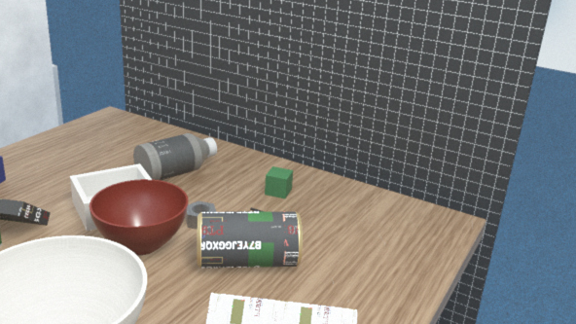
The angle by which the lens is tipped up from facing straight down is 64°.
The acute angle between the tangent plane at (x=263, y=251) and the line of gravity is 7°.
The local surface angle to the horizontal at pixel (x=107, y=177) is 89°.
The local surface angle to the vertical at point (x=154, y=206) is 31°.
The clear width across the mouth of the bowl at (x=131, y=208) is 112 mm.
